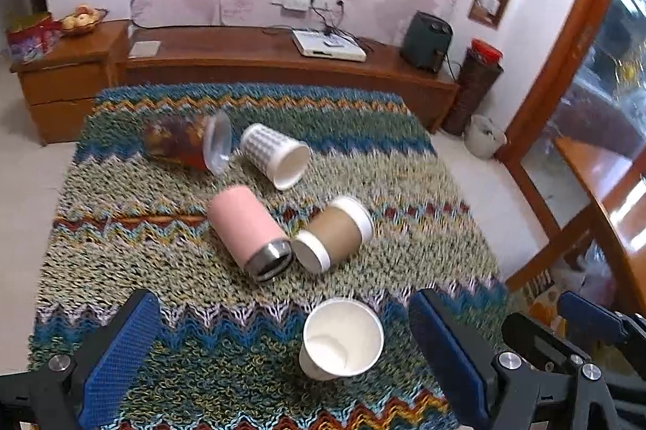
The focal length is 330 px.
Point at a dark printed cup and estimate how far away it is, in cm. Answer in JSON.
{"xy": [178, 139], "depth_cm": 41.7}
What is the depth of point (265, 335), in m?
0.33
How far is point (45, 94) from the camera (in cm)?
108.4
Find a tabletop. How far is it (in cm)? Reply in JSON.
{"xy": [183, 384], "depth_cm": 28.4}
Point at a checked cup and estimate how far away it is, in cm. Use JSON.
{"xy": [273, 155], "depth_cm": 42.0}
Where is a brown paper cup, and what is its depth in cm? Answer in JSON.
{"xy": [332, 233], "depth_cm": 35.8}
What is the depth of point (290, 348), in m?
0.33
